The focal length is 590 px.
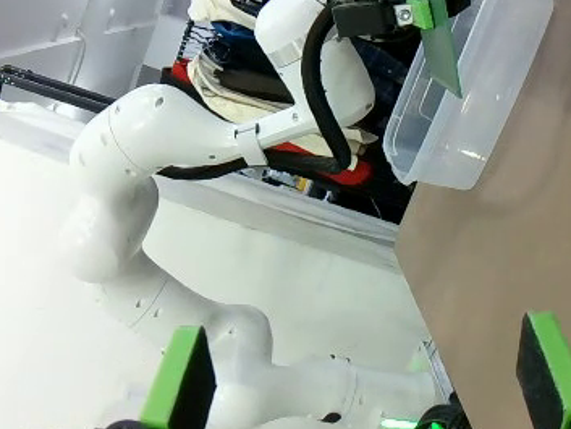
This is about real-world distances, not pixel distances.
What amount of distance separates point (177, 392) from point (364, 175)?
2058 mm

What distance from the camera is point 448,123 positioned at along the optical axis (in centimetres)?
69.8

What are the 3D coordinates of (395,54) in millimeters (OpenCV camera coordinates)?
(360, -529, 1861)

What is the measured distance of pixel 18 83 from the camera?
217.4 cm

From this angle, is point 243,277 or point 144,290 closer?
point 144,290

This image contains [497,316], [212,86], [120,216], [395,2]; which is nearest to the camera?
[395,2]

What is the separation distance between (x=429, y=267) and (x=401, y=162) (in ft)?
0.529

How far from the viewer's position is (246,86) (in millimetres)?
1985

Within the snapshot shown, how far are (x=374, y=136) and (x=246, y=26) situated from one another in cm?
59.7

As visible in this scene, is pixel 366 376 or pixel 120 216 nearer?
pixel 120 216

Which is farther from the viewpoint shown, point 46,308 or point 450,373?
point 46,308

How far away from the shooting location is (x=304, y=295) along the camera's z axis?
210.9 centimetres

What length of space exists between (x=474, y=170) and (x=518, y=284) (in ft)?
0.677

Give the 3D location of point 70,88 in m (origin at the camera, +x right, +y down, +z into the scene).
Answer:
(-0.879, -0.490, 2.223)

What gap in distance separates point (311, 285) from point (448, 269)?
134.1cm

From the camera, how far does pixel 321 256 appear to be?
6.771ft

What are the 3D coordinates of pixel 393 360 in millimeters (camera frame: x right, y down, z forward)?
(407, 566, 2187)

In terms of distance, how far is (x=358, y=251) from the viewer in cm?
215.0

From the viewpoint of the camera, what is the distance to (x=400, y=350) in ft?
7.128

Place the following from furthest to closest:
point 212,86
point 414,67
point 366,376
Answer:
point 212,86
point 366,376
point 414,67

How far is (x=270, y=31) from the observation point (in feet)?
2.046

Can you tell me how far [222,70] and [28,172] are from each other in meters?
0.786

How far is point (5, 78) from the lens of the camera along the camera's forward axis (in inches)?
84.52
